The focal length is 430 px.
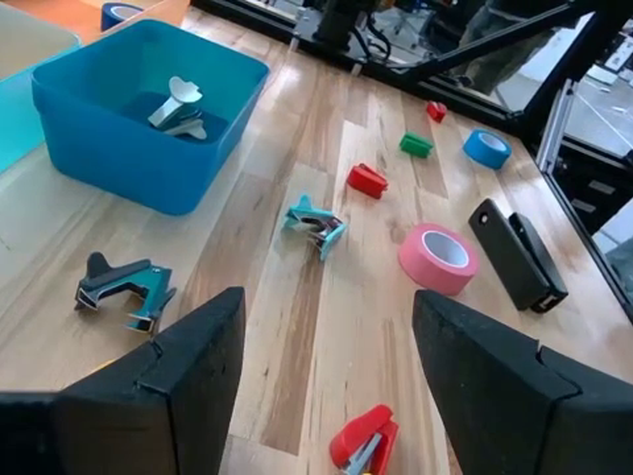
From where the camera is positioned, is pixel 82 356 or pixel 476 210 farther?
pixel 476 210

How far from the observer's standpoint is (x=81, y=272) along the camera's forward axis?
0.245m

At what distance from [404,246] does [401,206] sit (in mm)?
77

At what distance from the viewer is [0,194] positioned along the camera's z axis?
264 mm

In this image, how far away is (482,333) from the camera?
81mm

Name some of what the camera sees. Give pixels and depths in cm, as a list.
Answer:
- dark staple remover [125, 286]: 23.2 cm

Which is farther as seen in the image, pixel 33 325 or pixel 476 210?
pixel 476 210

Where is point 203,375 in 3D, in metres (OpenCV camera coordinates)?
(-0.019, 0.023, 0.071)

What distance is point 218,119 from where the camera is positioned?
434 mm

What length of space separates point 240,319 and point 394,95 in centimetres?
65.8

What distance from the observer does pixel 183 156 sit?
0.267 m

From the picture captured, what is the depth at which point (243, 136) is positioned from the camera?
42.9 centimetres

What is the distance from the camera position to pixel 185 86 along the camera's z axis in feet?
1.208

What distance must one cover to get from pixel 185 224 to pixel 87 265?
89 mm

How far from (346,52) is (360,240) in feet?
1.427

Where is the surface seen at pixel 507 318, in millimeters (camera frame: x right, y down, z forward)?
(160, 68, 367)

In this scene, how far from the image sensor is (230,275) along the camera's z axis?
28.8cm

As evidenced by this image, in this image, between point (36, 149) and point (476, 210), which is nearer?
point (36, 149)
